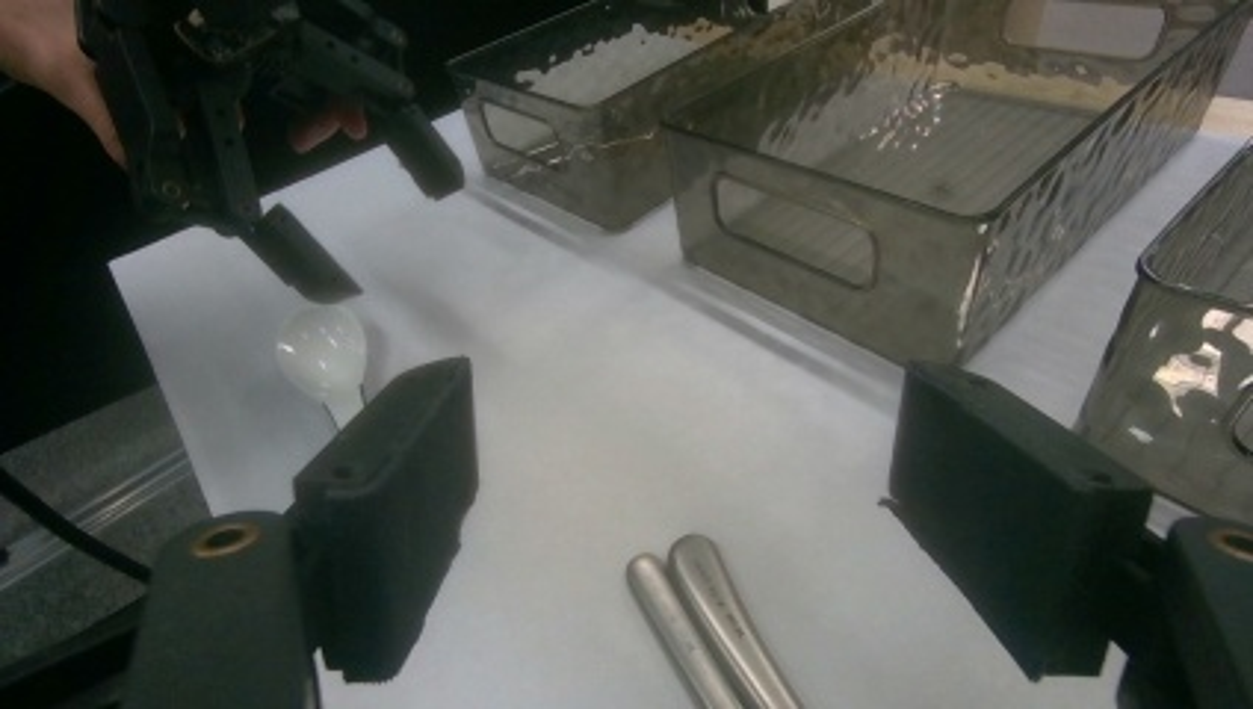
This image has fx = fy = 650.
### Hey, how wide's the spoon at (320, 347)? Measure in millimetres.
I'd say 40 mm.

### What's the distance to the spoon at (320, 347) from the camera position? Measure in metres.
It's about 0.316 m away.

